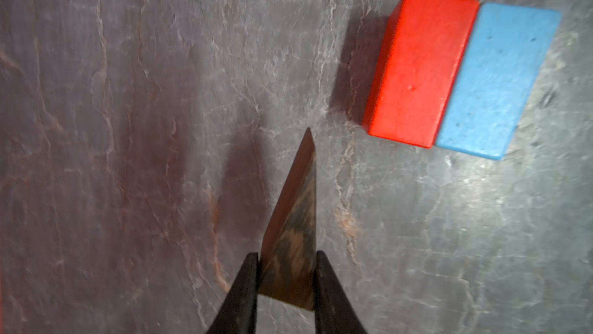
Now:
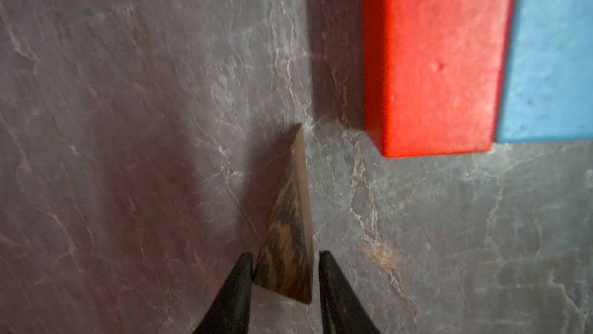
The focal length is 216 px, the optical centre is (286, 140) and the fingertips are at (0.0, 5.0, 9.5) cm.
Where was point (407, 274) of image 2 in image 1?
[361, 244]
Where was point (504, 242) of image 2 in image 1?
[434, 236]
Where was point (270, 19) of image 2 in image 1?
[321, 31]
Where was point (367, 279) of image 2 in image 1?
[332, 239]
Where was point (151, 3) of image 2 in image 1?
out of view
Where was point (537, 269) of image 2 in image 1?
[452, 265]
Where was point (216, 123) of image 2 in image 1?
[260, 87]
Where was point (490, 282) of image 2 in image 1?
[418, 267]
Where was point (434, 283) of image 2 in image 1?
[379, 256]
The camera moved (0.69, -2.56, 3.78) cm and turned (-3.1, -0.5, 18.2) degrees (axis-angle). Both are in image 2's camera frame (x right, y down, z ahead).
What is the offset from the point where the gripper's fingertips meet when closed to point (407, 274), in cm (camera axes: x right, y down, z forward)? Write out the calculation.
In image 1: (361, 244)
Lens distortion: small
With the camera's turn undone = (361, 244) rotated by (3.1, 0.5, -18.2) degrees = (388, 202)
Parallax in y = 202 - 274 = -72 px
Pixels from centre = 202 - 140 = 62 px
Depth = (focal length * move down - pixels from centre * move ahead) / parallax = (216 * (-2.56) - 62 * 3.78) / (-72) = (-552.96 - 234.36) / (-72) = -787.32 / (-72) = 10.9 cm
Right of the camera: about 6.2 cm
Down from the camera: about 6.4 cm
Offset = (right, down, depth) - fingertips = (6.2, 6.4, 10.9) - (0.0, 5.0, 9.5) = (6.2, 1.4, 1.4) cm
Between the fingers? no
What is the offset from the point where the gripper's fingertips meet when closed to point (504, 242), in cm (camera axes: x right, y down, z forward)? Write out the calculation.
In image 1: (434, 236)
Lens distortion: small
With the camera's turn undone = (434, 236) rotated by (3.1, 0.5, -18.2) degrees = (455, 173)
Parallax in y = 173 - 242 = -69 px
Pixels from centre = 173 - 140 = 33 px
Depth = (focal length * move down - pixels from centre * move ahead) / parallax = (216 * (-2.56) - 33 * 3.78) / (-69) = (-552.96 - 124.74) / (-69) = -677.7 / (-69) = 9.8 cm
Right of the camera: about 10.0 cm
Down from the camera: about 4.3 cm
Offset = (right, down, depth) - fingertips = (10.0, 4.3, 9.8) - (0.0, 5.0, 9.5) = (10.0, -0.7, 0.3) cm
Between the fingers? no
